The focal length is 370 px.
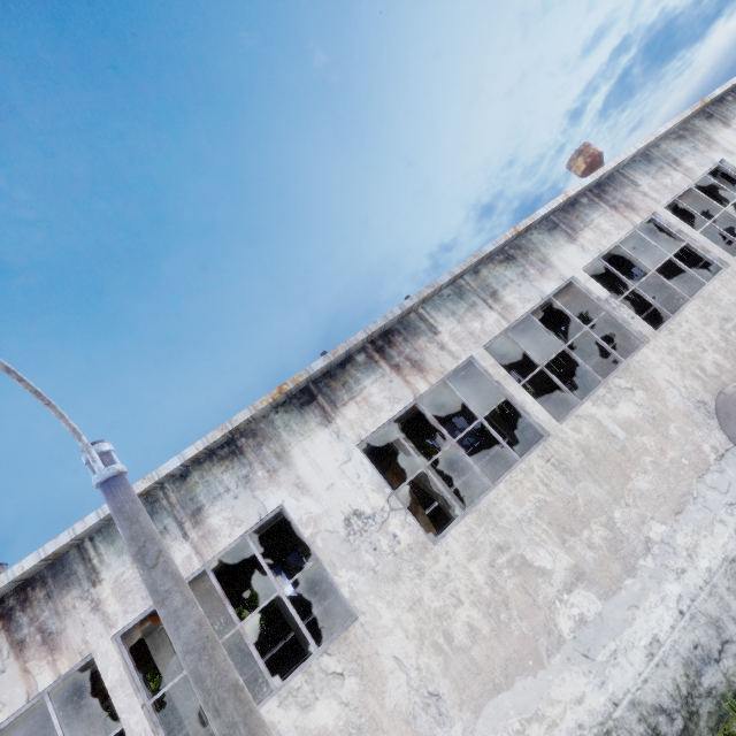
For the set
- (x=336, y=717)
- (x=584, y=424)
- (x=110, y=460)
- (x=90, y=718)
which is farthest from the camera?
(x=90, y=718)

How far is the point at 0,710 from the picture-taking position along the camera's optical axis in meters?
6.32

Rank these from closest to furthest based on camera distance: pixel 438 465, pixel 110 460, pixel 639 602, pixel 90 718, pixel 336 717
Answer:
pixel 110 460 → pixel 336 717 → pixel 639 602 → pixel 90 718 → pixel 438 465

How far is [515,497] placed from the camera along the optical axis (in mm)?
8023

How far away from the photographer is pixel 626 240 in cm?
1491

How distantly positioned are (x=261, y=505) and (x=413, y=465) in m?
4.97

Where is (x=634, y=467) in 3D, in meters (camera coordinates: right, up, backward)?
(6.06, -2.26, -8.38)

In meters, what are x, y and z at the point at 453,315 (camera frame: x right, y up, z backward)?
(2.28, 1.39, -9.80)

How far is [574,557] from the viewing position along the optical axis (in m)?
7.60

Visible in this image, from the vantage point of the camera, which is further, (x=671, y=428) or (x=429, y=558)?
(x=671, y=428)

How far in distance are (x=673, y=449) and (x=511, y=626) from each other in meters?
5.55

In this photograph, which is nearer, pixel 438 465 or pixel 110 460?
pixel 110 460

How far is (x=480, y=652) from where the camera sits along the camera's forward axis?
22.6 feet

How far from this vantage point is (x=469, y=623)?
7.07 m

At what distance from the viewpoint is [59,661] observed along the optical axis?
6605 mm

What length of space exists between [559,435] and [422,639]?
17.1 ft

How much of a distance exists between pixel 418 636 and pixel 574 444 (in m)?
5.30

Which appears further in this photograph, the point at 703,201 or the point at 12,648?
the point at 703,201

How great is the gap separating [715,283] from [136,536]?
14.6 metres

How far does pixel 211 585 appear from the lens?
22.8 meters

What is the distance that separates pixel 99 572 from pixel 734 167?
21556mm

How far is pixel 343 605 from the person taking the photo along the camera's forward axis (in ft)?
74.4

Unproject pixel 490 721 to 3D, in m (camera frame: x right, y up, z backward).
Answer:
(2.16, -6.25, -6.50)
